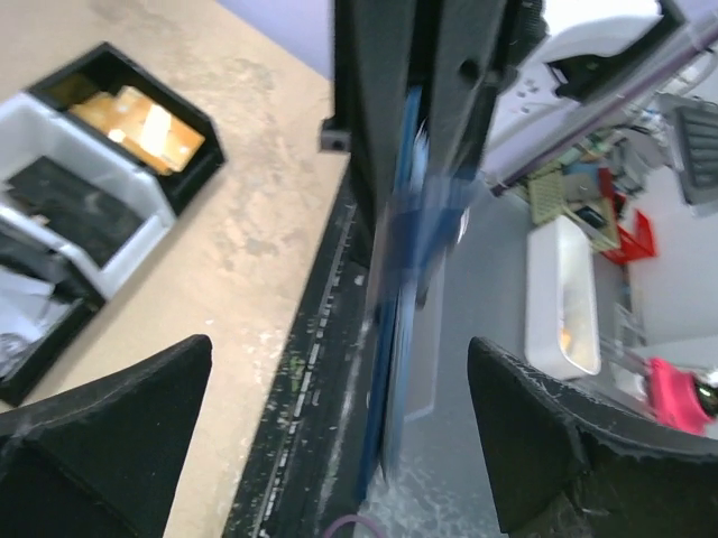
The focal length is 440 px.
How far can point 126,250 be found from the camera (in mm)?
452

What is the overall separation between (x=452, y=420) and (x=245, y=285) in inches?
14.22

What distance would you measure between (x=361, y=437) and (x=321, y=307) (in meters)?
0.18

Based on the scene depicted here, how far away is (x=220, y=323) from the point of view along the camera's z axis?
1.716 feet

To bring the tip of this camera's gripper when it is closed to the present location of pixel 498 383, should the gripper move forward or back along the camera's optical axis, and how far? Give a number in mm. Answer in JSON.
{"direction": "back", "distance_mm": 32}

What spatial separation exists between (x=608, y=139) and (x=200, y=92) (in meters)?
0.97

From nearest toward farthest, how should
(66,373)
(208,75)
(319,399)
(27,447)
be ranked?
(27,447)
(66,373)
(319,399)
(208,75)

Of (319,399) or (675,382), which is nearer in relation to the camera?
(319,399)

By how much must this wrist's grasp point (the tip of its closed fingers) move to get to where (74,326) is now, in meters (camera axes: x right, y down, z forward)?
(-0.267, 0.026, 0.262)

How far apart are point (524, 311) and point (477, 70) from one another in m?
0.77

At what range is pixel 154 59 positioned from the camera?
62.0 centimetres

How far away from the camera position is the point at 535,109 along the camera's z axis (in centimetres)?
51.3

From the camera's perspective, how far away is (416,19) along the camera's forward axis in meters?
0.14

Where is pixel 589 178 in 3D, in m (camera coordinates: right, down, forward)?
(0.552, -0.231, 1.064)

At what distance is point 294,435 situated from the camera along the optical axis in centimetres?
51.7

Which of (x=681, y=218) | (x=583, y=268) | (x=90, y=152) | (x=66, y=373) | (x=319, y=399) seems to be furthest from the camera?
(x=681, y=218)

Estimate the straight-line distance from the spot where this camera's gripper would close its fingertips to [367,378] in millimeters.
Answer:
463

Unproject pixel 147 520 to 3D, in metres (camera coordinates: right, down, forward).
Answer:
(-0.052, 0.060, 0.104)

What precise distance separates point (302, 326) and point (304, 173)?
0.26 meters

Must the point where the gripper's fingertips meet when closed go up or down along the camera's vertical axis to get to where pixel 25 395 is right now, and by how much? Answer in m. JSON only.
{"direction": "down", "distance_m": 0.080}

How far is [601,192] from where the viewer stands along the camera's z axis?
41.93 inches

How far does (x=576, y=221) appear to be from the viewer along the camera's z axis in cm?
93.7

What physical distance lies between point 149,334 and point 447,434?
1.385 feet

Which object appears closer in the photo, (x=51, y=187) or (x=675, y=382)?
(x=51, y=187)

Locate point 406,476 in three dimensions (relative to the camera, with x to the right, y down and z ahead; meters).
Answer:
(0.055, 0.268, 0.570)

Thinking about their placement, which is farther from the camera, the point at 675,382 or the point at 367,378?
the point at 675,382

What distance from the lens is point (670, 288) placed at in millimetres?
2767
